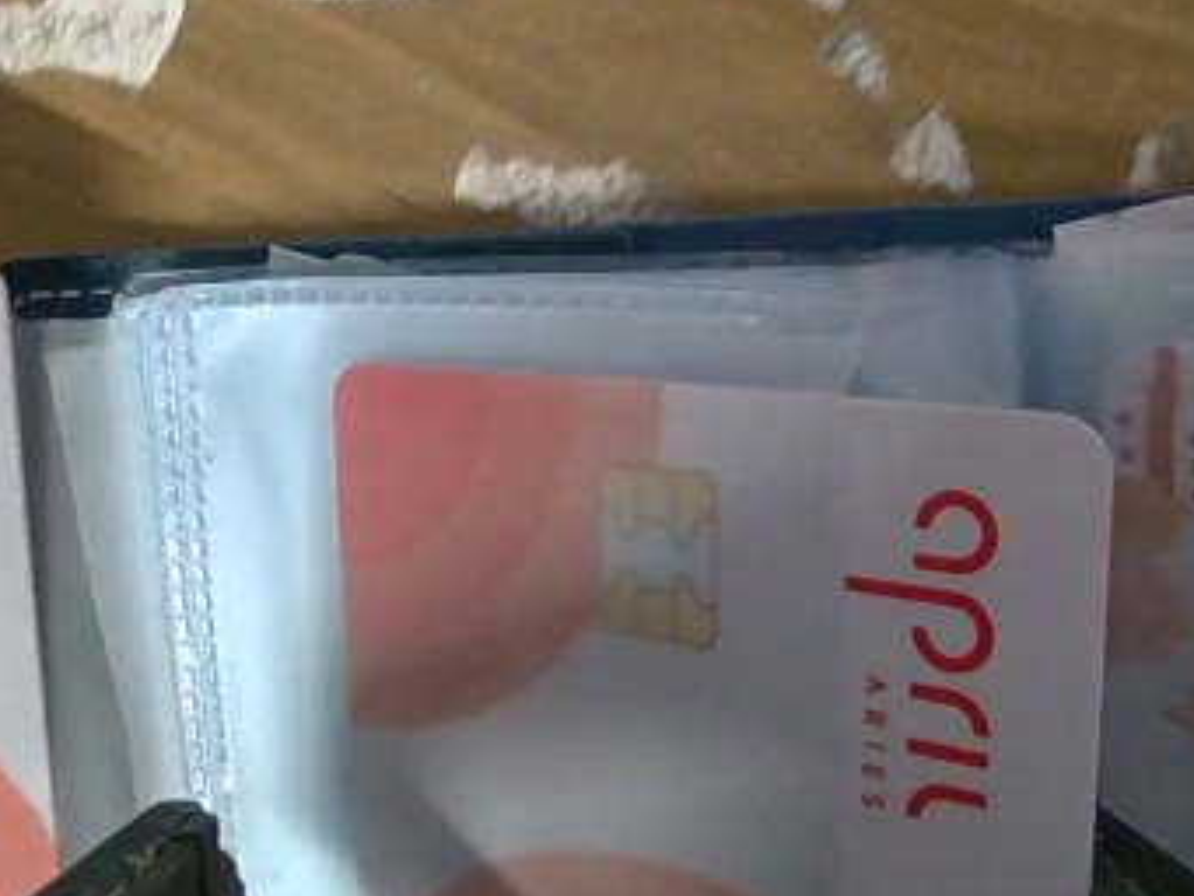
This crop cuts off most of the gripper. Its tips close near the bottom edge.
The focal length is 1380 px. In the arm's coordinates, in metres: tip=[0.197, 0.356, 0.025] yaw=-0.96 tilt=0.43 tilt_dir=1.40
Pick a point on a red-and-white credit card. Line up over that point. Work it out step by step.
Red-and-white credit card: at (716, 754)
Spot straight below the gripper: (621, 878)
Error right in the picture ≈ 0.008 m
Error up in the picture ≈ 0.011 m
Picture right, in the arm's axes = (cos(yaw), sin(yaw)) = (cos(-0.96), sin(-0.96)) = (0.574, -0.819)
Picture up, in the arm's axes = (-sin(yaw), cos(yaw)) = (0.819, 0.574)
Move = error right × picture right + error up × picture up = 0.008 × (0.574, -0.819) + 0.011 × (0.819, 0.574) = (0.014, 0.000) m
New position = tip + move = (0.197, 0.356) + (0.014, 0.000) = (0.211, 0.356) m
Distance to move = √(0.014² + 0.000²) = 0.014 m
Lined up to begin with (within 0.02 m)? 0.014 < 0.02, so yes
